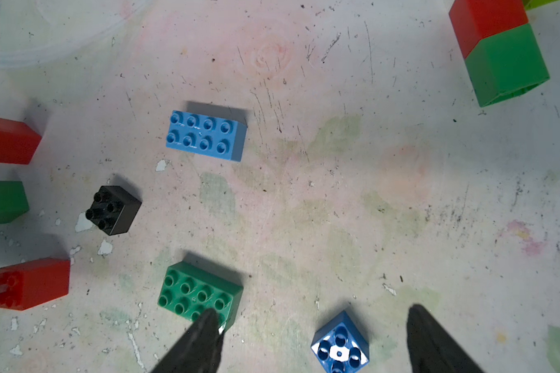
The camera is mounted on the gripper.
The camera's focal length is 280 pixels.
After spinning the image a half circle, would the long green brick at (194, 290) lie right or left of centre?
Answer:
Right
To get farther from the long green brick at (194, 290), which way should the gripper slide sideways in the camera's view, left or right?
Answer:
Right
